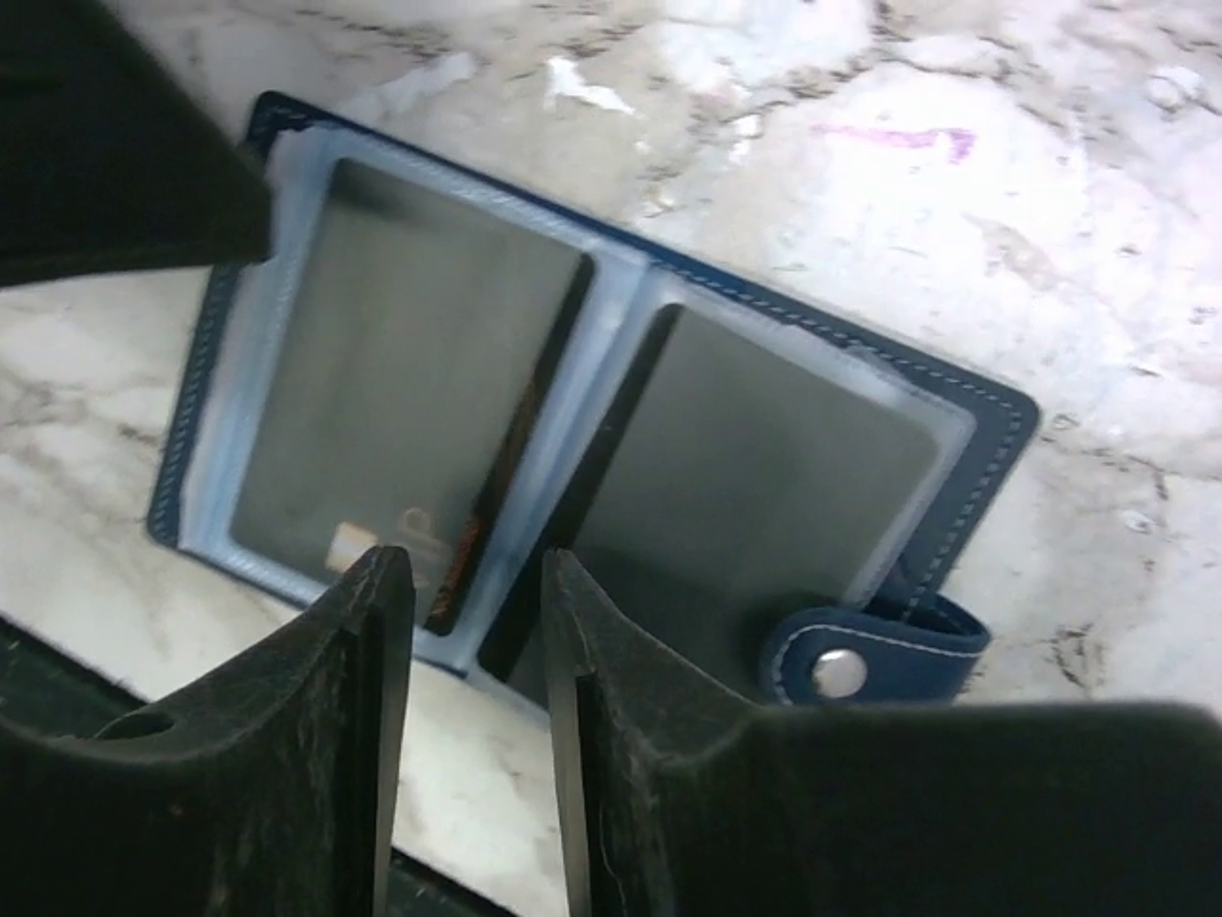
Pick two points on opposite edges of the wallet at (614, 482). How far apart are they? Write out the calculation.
Real size ≈ 17.0 cm
Opposite edges: (199, 317), (985, 629)
Size in the image = √((985 − 199)² + (629 − 317)²) = 846 px
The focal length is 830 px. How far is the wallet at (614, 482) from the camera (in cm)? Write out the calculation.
Depth = focal length × real size ÷ size in the image = 830 × 17.0 ÷ 846 = 16.7 cm
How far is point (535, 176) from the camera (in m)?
0.159
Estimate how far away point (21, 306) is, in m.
0.193
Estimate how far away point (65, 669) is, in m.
0.219
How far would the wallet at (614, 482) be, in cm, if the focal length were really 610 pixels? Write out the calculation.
Depth = focal length × real size ÷ size in the image = 610 × 17.0 ÷ 846 = 12.3 cm
